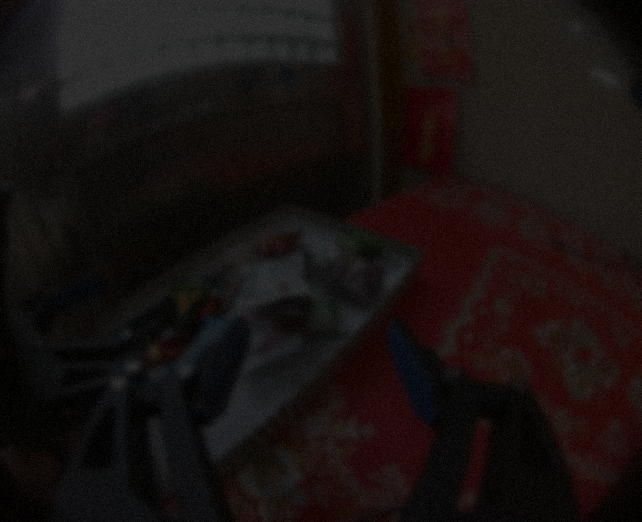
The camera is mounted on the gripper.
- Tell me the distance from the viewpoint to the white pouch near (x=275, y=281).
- Maybe 198 mm.
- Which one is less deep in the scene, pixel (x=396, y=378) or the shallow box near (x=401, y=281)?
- Pixel (x=396, y=378), it seems.
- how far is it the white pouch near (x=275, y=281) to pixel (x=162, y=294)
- About 176 mm.
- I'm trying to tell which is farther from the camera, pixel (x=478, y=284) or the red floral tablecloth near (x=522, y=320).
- Pixel (x=478, y=284) is further away.
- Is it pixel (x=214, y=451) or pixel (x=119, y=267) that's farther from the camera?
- Pixel (x=119, y=267) is the farther one.
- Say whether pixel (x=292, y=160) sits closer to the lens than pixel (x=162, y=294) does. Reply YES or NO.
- NO.
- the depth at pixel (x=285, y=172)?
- About 522 mm from the camera.
